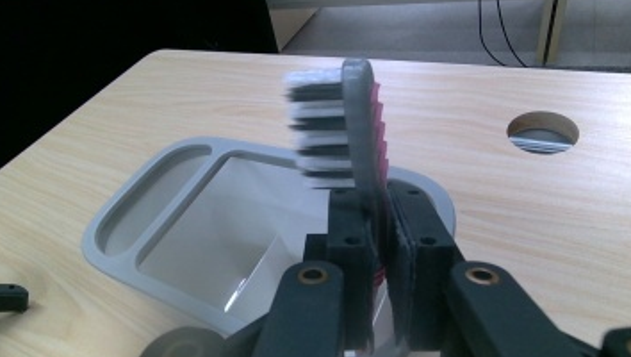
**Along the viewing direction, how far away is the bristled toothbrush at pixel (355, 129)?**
0.08 metres.

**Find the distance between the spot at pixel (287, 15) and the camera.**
1.87 metres.

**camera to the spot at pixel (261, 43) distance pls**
1.53 metres.

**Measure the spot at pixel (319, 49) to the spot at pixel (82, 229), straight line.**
1.57 metres.

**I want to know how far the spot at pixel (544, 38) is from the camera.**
1.24 metres.

